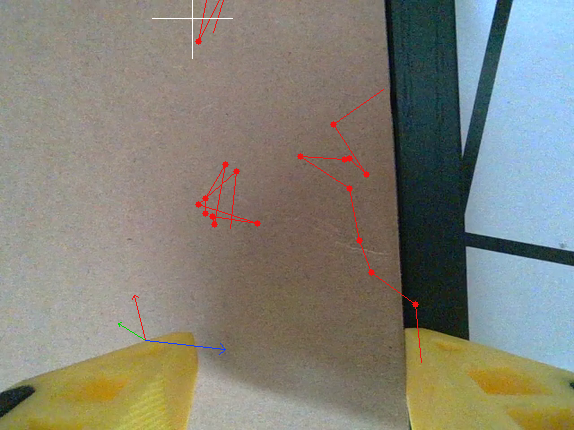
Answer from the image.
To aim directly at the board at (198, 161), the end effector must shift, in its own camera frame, up.
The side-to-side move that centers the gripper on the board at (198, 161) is 1 in left.
